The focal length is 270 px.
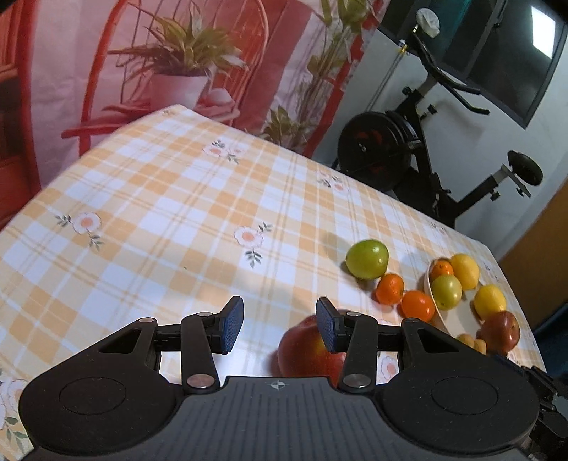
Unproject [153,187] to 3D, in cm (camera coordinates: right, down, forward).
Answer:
(-13.9, -6.0, 27.1)

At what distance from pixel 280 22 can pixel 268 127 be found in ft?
1.143

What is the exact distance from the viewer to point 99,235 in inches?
7.91

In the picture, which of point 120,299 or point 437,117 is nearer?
point 120,299

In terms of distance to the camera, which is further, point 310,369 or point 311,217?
point 311,217

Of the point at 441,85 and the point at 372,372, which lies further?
the point at 441,85

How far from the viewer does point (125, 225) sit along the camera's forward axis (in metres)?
0.221

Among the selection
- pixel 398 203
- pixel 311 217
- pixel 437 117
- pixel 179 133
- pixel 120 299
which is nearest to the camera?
pixel 120 299

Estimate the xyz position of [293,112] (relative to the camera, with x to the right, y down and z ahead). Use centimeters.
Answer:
(5.1, -42.1, 80.8)

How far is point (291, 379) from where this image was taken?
63 millimetres

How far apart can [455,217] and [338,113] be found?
2.973 feet

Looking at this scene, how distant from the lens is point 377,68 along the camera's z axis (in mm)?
1291

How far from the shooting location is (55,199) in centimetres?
20.2

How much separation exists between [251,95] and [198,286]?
60.7 centimetres

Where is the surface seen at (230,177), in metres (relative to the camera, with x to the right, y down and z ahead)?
(-0.062, -0.081, 0.336)

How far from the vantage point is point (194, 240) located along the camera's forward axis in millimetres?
241

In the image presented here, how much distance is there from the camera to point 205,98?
0.536 m

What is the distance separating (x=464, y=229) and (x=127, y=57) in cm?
165.0

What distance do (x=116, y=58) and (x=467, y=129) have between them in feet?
5.193

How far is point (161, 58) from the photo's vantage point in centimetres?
38.3

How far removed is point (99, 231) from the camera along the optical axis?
203 mm

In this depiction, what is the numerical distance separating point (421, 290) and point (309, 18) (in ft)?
2.326

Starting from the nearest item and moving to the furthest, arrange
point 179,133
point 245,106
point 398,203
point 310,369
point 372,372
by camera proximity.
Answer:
point 372,372 → point 310,369 → point 179,133 → point 398,203 → point 245,106
